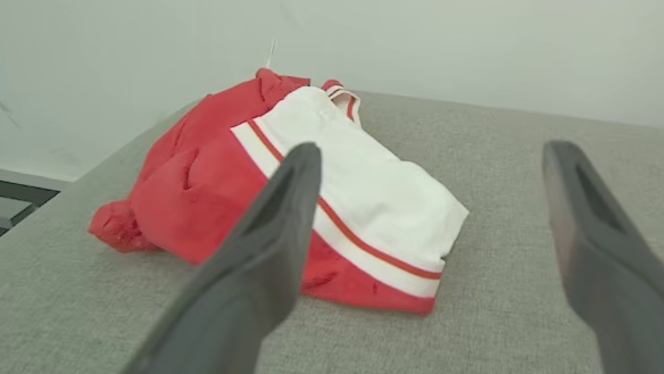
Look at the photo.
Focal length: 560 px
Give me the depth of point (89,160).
approximately 89.8 cm

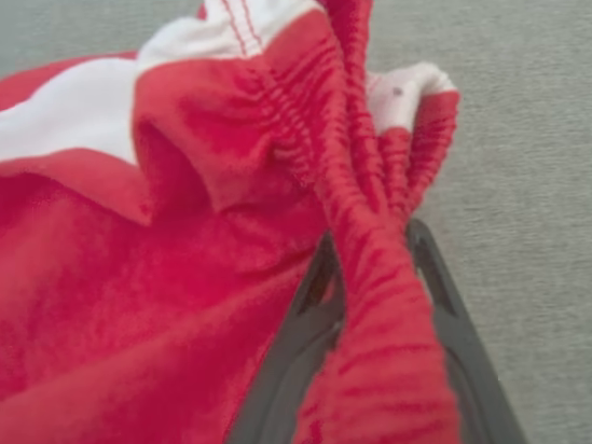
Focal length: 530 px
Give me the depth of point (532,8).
approximately 22.5 cm

